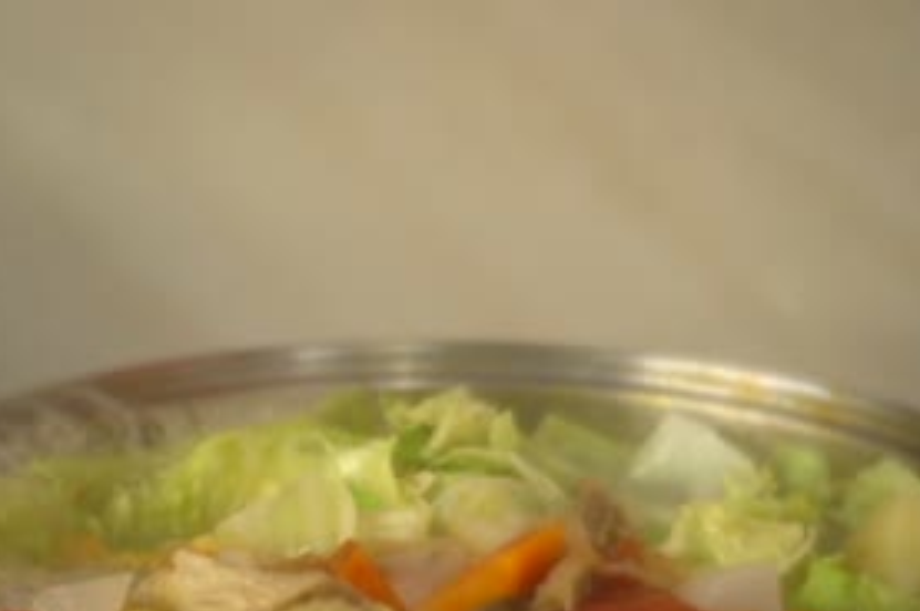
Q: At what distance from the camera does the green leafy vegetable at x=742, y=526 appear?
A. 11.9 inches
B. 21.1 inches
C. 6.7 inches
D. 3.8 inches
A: B
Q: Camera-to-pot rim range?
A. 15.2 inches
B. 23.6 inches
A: B
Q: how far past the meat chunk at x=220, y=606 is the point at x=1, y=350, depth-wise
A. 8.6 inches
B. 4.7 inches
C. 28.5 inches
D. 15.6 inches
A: A
